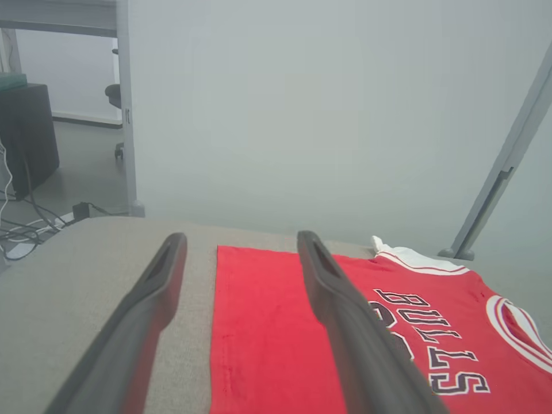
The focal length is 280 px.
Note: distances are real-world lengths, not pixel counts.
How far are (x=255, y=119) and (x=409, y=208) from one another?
0.497 m

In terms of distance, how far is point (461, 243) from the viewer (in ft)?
2.902

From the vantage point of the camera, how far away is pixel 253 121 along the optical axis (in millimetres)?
729

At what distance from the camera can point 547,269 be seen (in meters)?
0.927

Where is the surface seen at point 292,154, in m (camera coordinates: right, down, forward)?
(0.042, -0.139, 0.766)

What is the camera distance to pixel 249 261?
409 millimetres

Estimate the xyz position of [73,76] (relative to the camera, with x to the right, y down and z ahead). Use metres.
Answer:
(-1.927, -1.255, 2.520)

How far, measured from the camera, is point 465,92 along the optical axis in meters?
0.711

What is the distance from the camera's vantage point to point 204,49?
2.162 feet

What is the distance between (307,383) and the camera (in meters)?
0.257

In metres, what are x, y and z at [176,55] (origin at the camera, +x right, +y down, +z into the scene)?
(-0.238, -0.362, 0.663)

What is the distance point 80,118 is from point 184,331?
319.6 cm

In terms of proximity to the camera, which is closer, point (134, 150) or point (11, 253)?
point (134, 150)

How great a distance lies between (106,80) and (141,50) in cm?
241.2

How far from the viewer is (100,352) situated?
0.183 feet

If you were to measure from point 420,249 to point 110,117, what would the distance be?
293.0cm

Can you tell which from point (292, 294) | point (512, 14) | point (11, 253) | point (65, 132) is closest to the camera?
point (292, 294)

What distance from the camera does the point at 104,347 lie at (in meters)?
0.057

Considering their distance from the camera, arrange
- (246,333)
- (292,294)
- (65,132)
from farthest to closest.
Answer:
(65,132) > (292,294) > (246,333)

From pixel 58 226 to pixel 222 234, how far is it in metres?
0.925

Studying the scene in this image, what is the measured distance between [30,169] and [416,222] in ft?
5.375

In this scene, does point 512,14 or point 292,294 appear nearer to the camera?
point 292,294

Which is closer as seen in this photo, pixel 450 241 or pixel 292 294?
pixel 292 294
